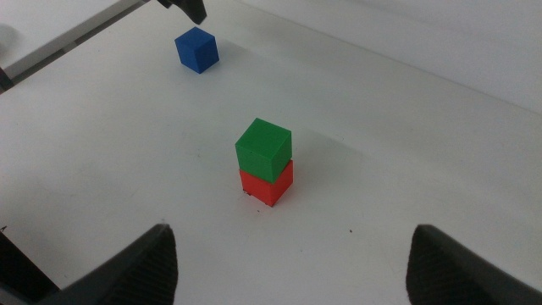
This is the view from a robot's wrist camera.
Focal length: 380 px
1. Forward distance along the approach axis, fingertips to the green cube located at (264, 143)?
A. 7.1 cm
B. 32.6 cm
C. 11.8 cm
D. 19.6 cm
B
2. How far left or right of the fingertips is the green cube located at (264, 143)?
1.6 cm to the left
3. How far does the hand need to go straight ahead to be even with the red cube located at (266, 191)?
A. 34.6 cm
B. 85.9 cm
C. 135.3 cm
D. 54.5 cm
A
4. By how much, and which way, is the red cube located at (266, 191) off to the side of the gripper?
1.5 cm to the left
